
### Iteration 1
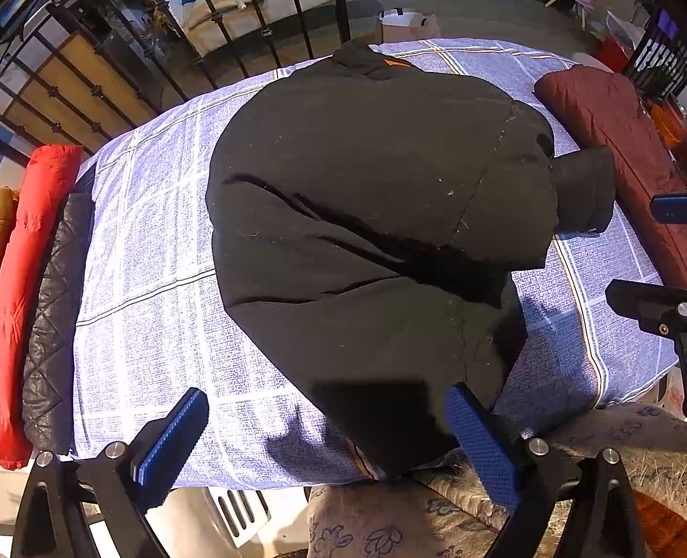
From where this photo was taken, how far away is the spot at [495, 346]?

0.254 meters

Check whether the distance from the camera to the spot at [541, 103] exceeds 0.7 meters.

no


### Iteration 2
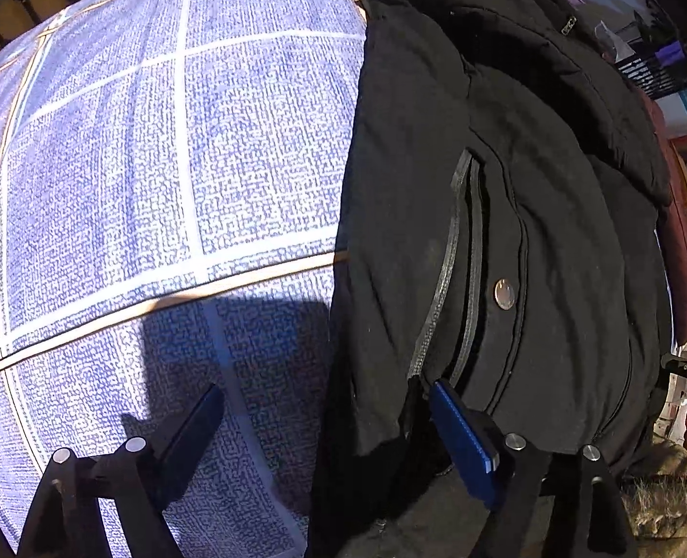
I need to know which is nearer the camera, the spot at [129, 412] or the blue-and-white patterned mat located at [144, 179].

the spot at [129, 412]

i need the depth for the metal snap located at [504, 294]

0.163 meters

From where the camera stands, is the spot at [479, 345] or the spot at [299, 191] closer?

the spot at [479, 345]

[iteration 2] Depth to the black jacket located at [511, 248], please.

0.171 meters

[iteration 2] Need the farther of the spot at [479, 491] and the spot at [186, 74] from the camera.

the spot at [186, 74]

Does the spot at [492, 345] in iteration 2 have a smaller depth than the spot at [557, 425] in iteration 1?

yes

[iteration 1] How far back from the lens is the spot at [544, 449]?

0.061 meters

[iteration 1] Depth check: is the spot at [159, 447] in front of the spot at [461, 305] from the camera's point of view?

yes

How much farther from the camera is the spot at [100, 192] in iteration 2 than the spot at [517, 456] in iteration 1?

0.086 meters

